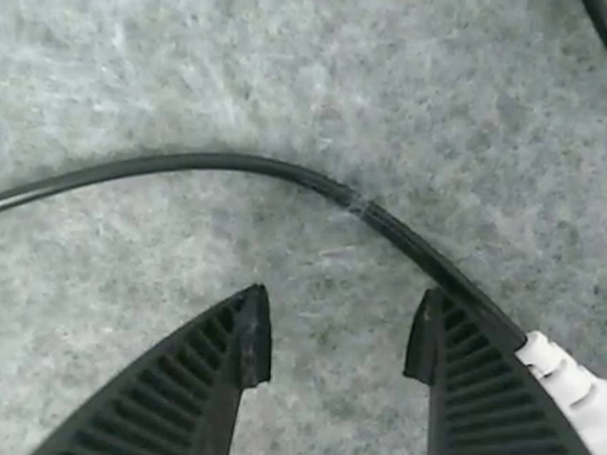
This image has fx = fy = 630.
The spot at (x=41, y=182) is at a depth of 0.124m.
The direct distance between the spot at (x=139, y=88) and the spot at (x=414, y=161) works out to 0.056m.
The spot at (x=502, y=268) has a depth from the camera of 0.131m.
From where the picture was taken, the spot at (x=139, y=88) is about 0.123m away.
